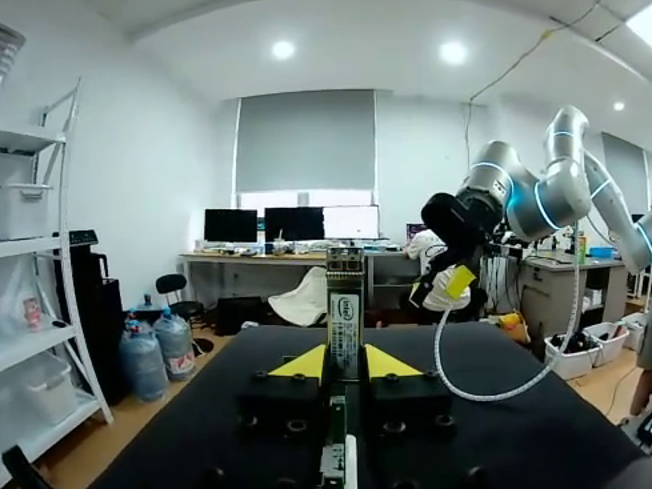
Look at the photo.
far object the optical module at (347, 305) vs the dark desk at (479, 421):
the dark desk
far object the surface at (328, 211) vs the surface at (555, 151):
the surface at (328, 211)
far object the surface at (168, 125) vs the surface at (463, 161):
the surface at (463, 161)
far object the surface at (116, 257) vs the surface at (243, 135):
the surface at (243, 135)
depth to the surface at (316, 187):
303 cm
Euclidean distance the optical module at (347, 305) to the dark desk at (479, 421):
36 cm
